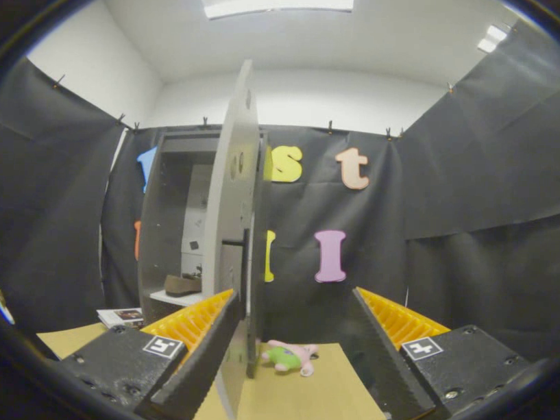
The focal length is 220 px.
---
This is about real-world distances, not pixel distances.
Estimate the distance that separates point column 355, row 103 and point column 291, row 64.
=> Roughly 838 mm.
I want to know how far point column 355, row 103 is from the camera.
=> Roughly 1660 mm.
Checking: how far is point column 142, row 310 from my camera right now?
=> Roughly 560 mm.
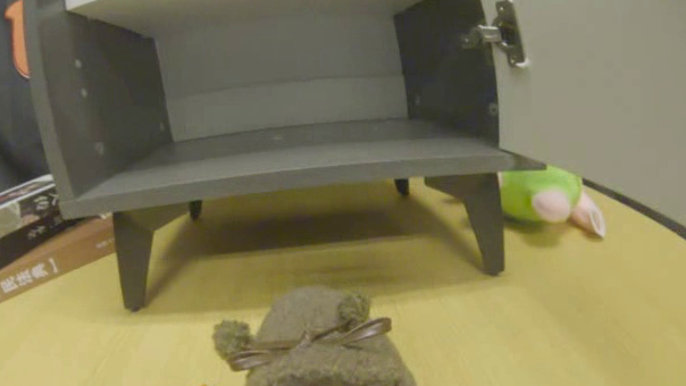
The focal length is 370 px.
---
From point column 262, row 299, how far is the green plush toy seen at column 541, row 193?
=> Roughly 342 mm.
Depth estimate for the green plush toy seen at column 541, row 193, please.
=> Roughly 390 mm.
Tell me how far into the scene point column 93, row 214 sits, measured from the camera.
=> Roughly 246 mm.
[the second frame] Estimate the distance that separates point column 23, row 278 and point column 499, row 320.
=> Roughly 528 mm.
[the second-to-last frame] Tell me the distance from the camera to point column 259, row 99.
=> Roughly 1724 mm.
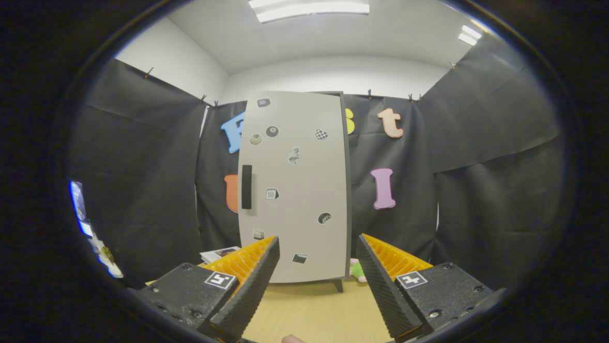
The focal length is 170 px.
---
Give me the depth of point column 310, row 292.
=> Roughly 535 mm.
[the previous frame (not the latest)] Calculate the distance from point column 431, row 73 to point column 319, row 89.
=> Roughly 164 mm.
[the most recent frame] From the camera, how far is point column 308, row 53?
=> Roughly 1678 mm.
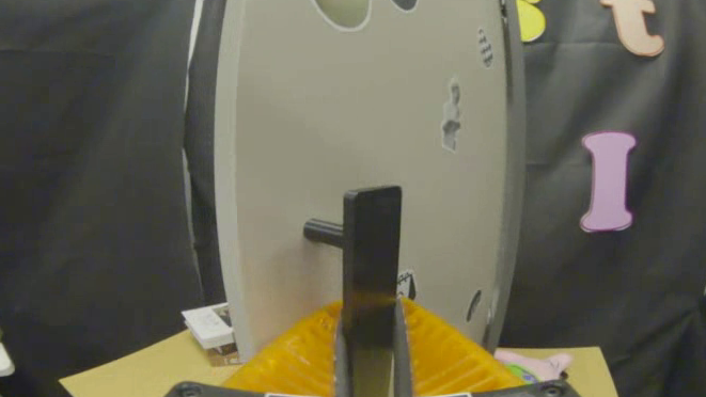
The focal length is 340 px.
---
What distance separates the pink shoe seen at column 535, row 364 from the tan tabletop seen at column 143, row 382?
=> Roughly 899 mm.
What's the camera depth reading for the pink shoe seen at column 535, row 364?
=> Roughly 588 mm.
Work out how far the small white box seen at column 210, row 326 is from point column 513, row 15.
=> Roughly 939 mm.
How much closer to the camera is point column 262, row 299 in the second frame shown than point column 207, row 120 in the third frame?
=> 853 mm.
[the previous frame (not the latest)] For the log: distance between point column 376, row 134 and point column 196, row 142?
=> Roughly 1341 mm.
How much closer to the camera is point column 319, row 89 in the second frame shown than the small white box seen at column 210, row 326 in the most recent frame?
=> 245 mm.
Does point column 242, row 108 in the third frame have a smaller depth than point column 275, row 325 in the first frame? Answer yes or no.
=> No.
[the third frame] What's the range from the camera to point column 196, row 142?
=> Roughly 1073 mm.
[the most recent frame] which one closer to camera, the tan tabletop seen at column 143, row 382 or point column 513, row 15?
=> Point column 513, row 15.
